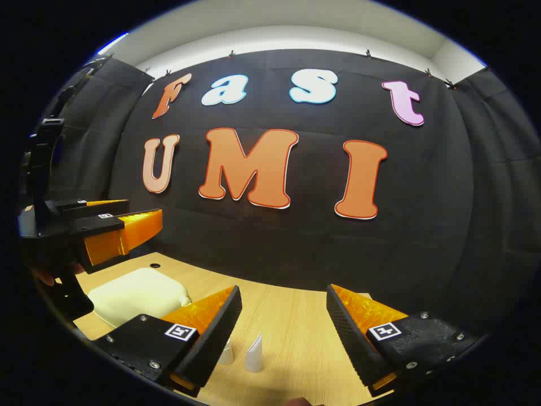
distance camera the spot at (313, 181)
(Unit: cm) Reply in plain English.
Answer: Estimated at 60.4 cm.
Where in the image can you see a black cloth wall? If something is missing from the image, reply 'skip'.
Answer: (285, 247)
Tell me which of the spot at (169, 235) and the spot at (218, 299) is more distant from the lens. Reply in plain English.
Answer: The spot at (169, 235).
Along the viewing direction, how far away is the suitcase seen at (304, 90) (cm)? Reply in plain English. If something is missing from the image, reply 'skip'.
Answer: skip
